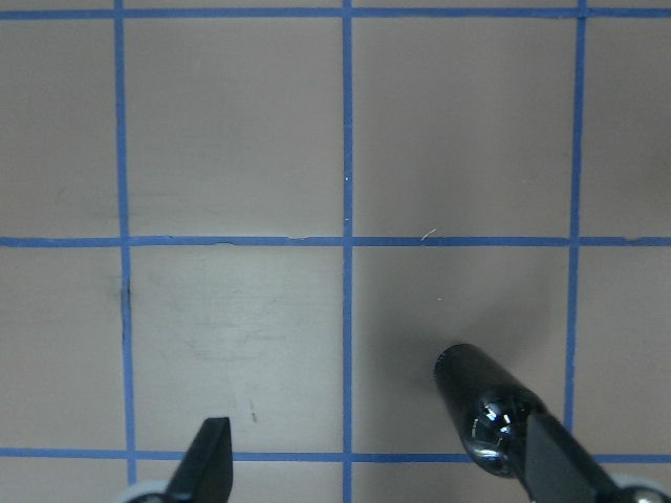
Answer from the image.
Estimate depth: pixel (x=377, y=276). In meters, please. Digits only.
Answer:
0.522
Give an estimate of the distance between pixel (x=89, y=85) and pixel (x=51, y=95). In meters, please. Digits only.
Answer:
0.043
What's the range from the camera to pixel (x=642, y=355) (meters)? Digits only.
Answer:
0.522
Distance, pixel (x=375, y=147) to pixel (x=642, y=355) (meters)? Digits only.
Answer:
0.365
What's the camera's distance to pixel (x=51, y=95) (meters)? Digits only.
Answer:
0.516
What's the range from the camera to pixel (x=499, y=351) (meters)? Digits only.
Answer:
0.525
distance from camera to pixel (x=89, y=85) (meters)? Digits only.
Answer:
0.514
